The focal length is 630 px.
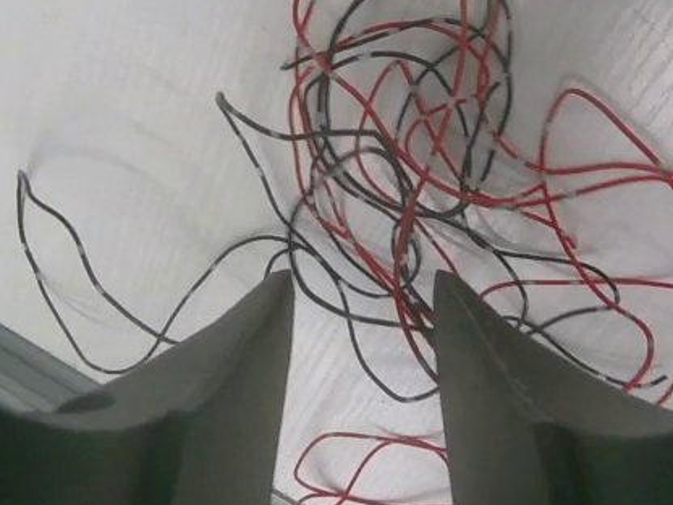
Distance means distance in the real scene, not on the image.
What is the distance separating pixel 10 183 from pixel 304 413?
146 millimetres

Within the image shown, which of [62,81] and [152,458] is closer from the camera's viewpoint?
[152,458]

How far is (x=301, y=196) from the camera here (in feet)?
0.70

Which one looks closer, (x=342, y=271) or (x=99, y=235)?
(x=342, y=271)

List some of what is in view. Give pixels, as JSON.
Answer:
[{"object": "cables", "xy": [403, 175]}]

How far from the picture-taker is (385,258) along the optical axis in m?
0.21

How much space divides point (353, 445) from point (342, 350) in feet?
0.14

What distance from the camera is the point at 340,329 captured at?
229mm

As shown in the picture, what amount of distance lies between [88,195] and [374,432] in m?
0.14

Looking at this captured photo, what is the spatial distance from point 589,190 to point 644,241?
0.075ft

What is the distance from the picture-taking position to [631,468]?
0.04 meters

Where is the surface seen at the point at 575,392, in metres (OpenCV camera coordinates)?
(0.031, 0.018, 0.081)

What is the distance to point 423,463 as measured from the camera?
0.24m

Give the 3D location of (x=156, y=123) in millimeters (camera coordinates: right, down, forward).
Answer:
(-62, -44, 218)

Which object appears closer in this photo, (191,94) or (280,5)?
(280,5)

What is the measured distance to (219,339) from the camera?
0.10m

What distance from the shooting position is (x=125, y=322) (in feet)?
0.85

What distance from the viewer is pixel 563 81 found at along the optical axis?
0.17 meters
